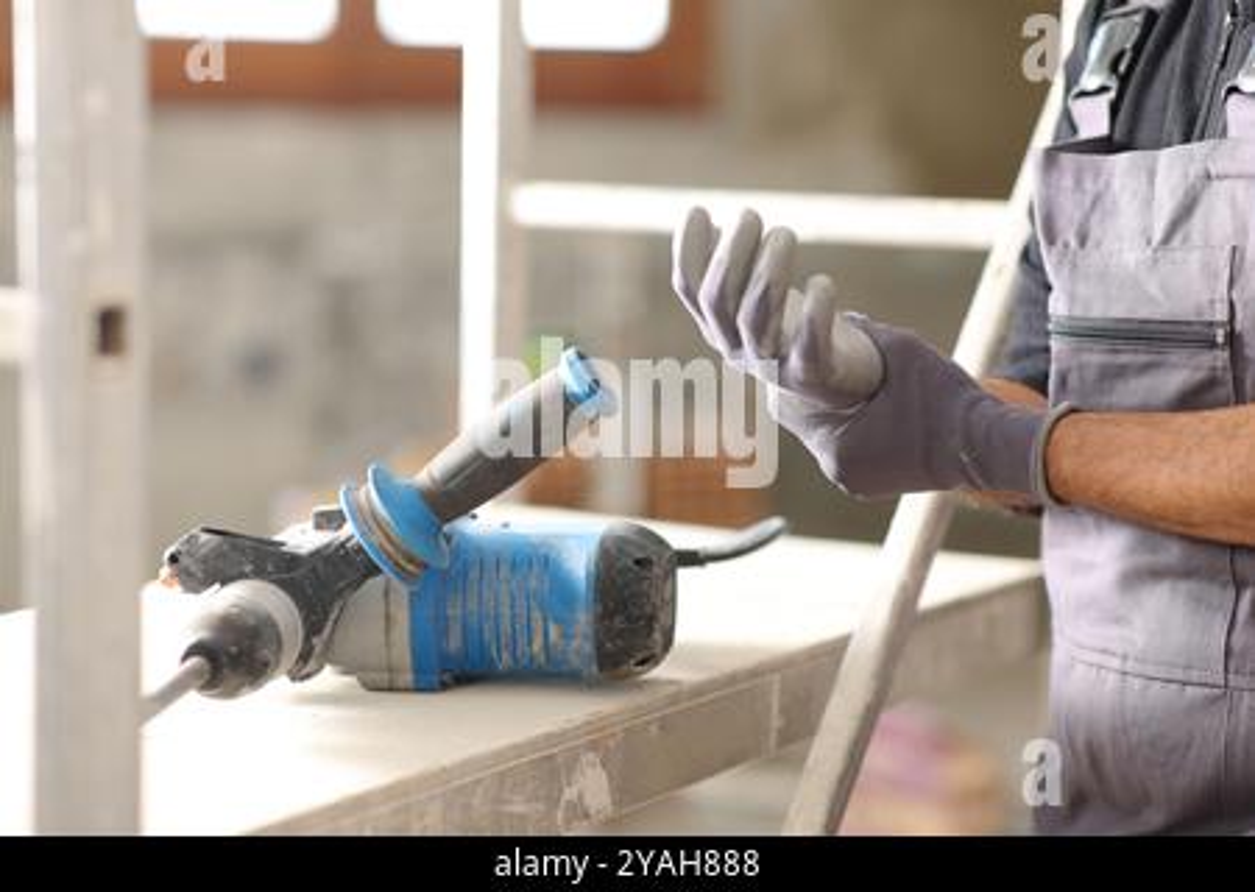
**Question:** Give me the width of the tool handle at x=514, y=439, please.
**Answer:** About 0.04 m across.

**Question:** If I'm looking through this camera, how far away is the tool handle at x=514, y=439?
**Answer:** Maybe 1.67 m.

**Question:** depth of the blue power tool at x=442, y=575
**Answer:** I'd estimate 1.69 m.

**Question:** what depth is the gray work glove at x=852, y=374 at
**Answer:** Its depth is about 1.69 m.

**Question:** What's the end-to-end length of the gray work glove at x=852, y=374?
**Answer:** It measures roughly 0.24 m.

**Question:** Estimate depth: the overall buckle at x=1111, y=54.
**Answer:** Its depth is about 1.80 m.

